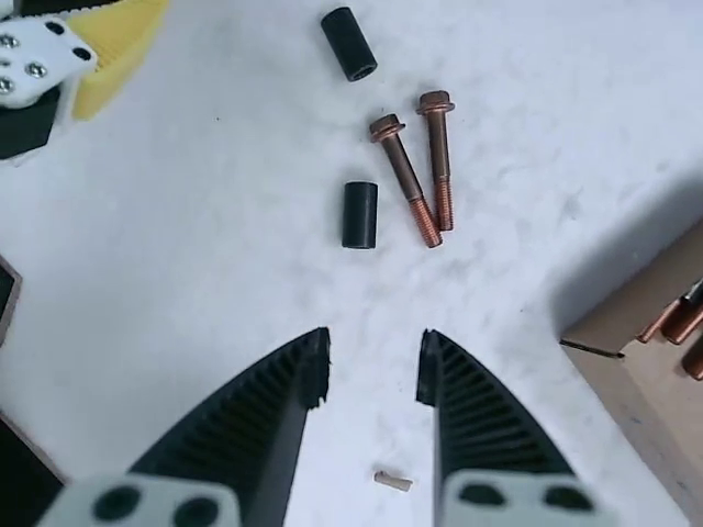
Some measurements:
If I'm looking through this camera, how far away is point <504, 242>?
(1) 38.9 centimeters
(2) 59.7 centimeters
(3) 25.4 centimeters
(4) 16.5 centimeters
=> (3)
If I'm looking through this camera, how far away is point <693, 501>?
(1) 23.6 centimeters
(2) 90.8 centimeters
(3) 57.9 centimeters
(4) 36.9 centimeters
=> (1)
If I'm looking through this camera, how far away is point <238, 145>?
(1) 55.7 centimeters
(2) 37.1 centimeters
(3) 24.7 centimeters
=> (3)
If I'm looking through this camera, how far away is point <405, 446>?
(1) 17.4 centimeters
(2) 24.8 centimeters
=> (2)
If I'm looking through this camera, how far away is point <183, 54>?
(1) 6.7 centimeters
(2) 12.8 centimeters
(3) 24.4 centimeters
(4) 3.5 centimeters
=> (3)
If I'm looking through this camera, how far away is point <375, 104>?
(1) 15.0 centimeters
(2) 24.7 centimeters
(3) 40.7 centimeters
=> (2)
